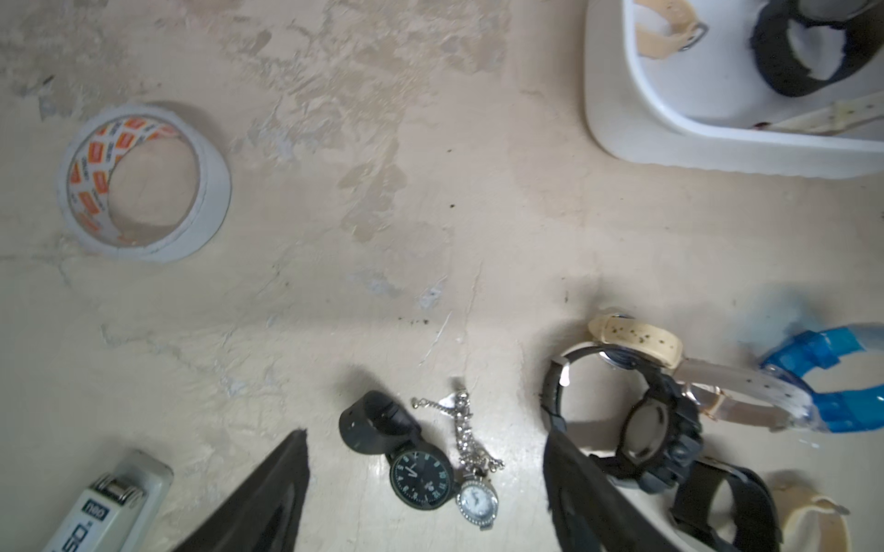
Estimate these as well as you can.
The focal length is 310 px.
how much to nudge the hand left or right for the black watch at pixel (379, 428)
Left: 2.8 centimetres.
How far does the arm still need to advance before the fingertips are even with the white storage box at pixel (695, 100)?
Approximately 19.9 centimetres.
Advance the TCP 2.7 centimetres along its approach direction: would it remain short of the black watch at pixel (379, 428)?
Yes.
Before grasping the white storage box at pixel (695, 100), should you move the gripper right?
Yes.
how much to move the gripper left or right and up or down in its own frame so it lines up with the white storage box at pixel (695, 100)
Right: 20.3 centimetres, up: 8.8 centimetres.
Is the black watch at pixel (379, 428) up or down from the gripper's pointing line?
Down.
